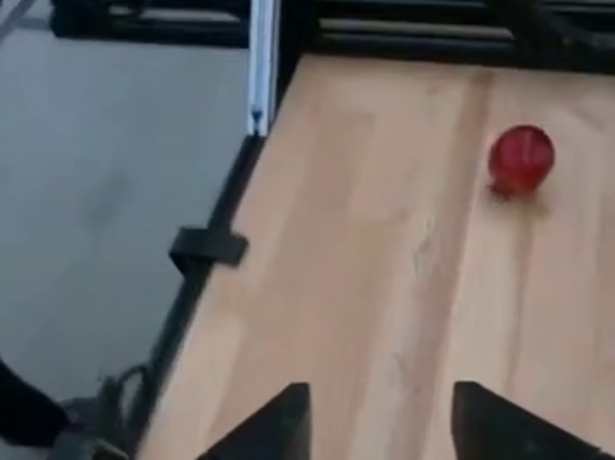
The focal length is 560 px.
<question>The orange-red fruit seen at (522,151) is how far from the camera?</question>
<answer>It's about 15.7in away.</answer>
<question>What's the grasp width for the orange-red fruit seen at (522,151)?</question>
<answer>Probably around 1.8in.</answer>
